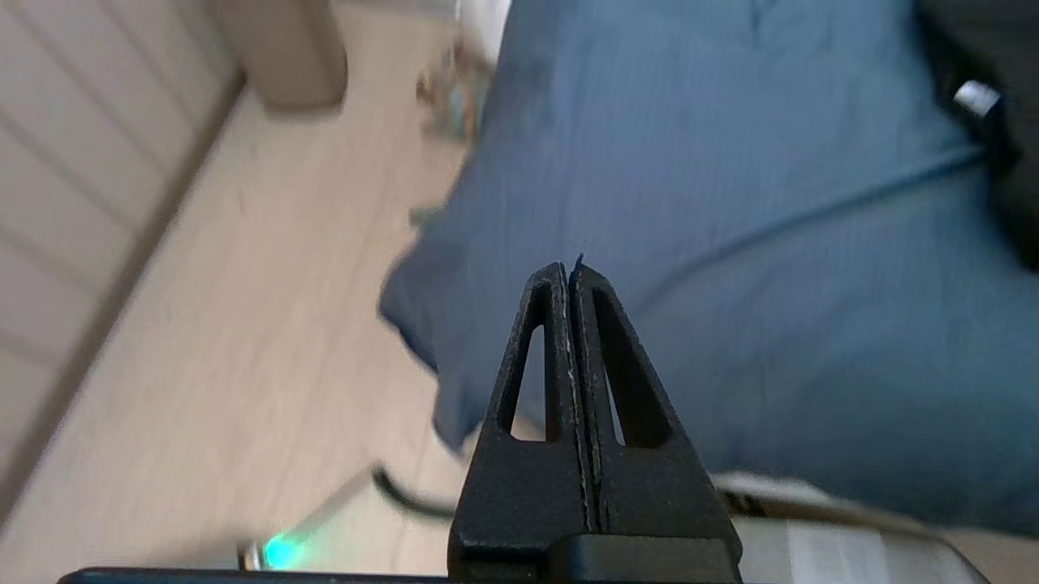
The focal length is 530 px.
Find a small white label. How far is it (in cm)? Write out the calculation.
Position in the image: (838, 556)
Edges: (790, 553), (885, 553)
Apparent span = 885 − 790 = 95 px
True span ≈ 10.2 cm
Distance = focal length × true span / apparent span = 530 × 10.2 / 95 = 56.9 cm
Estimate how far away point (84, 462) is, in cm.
83.9
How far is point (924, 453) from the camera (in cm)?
36.2
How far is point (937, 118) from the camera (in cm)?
36.1
